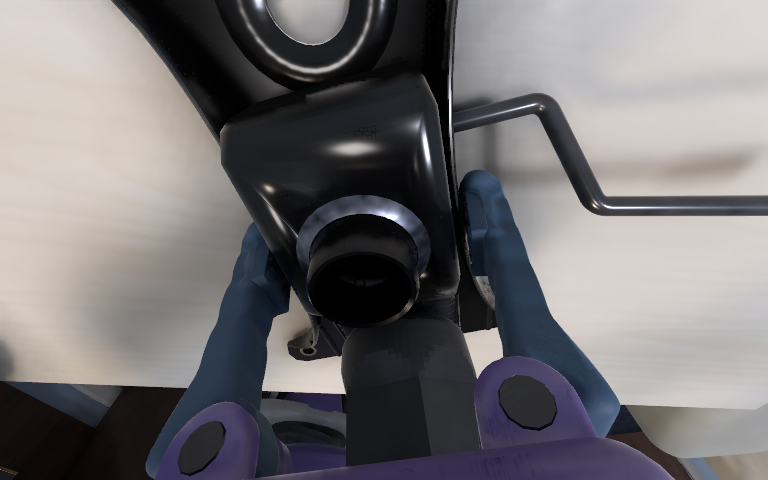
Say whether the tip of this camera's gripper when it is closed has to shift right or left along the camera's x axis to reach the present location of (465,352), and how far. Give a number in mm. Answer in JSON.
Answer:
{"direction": "right", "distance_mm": 44}

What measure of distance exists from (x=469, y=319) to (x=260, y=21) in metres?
0.198

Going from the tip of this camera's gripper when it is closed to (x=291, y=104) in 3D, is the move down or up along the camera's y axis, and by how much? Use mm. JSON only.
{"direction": "up", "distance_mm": 30}

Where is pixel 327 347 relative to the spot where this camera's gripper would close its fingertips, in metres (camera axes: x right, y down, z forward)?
(-0.037, 0.089, 0.081)

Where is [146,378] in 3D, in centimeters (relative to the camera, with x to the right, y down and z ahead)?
(-20.3, 11.9, 24.5)

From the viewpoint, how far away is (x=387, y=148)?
0.258ft

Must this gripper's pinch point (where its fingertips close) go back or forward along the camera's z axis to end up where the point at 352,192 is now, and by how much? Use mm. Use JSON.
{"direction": "back", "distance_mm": 49}

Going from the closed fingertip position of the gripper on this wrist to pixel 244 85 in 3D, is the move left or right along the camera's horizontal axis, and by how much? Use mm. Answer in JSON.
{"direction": "left", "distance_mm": 50}

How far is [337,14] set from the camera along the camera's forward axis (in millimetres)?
106

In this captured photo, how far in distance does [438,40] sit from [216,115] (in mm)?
81

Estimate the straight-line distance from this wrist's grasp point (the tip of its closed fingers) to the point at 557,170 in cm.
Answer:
9.8

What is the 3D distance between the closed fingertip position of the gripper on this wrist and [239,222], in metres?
0.077

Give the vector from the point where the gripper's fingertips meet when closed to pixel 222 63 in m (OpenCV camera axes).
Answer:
(-0.056, -0.059, -0.026)

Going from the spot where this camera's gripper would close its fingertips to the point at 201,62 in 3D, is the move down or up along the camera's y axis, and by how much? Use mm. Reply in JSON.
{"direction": "up", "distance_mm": 57}

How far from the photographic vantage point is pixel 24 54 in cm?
11.1

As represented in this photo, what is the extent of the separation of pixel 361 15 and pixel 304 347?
0.187 meters

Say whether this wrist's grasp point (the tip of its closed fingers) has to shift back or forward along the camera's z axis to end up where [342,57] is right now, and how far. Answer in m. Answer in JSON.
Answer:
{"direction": "back", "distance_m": 0.028}

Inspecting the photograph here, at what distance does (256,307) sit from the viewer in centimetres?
9.9

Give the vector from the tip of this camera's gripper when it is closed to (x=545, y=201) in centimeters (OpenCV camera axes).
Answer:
(9.4, -1.3, 2.0)

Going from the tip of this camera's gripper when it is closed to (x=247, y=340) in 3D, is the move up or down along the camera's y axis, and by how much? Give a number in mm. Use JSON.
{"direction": "down", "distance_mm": 39}
